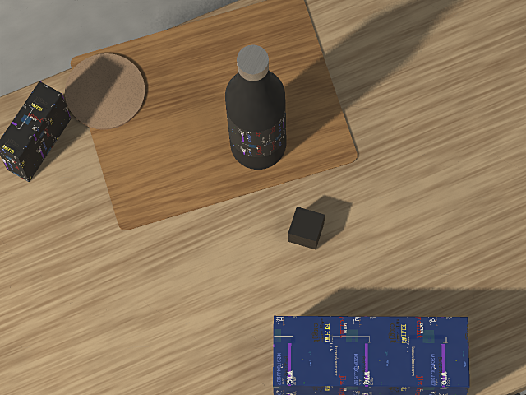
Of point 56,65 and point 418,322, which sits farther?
point 56,65

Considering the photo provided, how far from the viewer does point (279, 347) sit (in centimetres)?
176.6

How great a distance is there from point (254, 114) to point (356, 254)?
0.687 ft

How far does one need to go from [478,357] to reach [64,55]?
1.103 metres

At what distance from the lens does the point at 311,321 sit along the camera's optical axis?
177.4cm

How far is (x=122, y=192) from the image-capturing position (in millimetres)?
1892

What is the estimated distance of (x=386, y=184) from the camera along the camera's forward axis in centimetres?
189.2

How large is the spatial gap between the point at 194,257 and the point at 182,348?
0.097 metres

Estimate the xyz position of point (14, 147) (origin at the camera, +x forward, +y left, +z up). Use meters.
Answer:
(1.832, 0.254, 0.051)

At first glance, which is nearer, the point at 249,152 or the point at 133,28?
the point at 249,152

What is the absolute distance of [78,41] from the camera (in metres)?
2.701

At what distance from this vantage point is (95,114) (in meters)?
1.916

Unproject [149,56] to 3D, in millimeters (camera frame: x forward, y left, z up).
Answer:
(1940, 123, 153)

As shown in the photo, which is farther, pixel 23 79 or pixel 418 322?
pixel 23 79

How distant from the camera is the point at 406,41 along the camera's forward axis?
194.2 centimetres

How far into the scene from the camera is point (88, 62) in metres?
1.935

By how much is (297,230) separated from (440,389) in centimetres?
22.4
